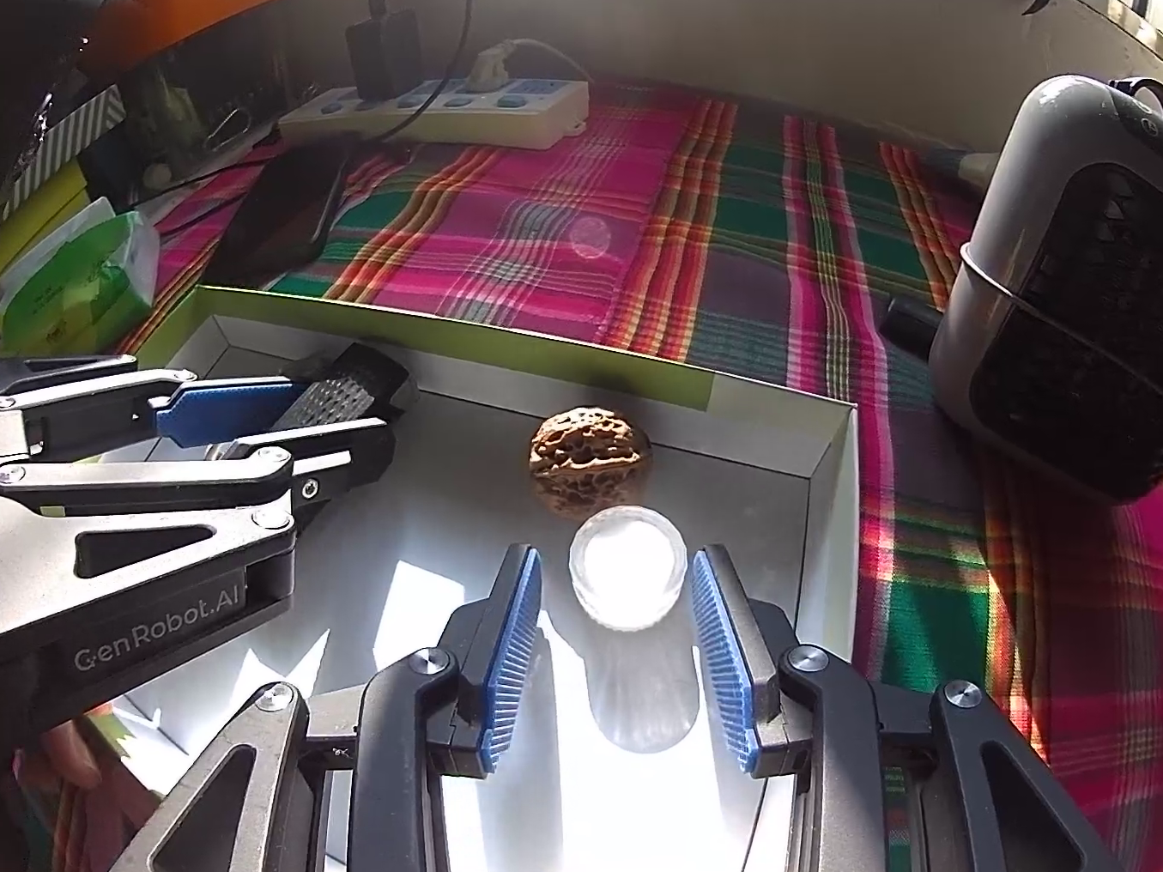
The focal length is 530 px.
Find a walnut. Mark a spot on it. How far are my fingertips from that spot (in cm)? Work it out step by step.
Where the fingertips would meet: pixel (616, 572), depth ≈ 12.9 cm
Walnut: pixel (589, 461), depth ≈ 12.7 cm
Ahead = object depth - fingertip depth = 12.7 - 12.9 = -0.2 cm
Right of the fingertips ≈ -0.7 cm
Down from the fingertips ≈ -2.8 cm
Total distance = √(ahead² + right² + down²) = √((-0.2)² + (-0.7)² + (-2.8)²) = 2.9 cm
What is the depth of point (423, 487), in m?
0.148
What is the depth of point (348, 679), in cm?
11.4
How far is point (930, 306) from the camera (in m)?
0.209
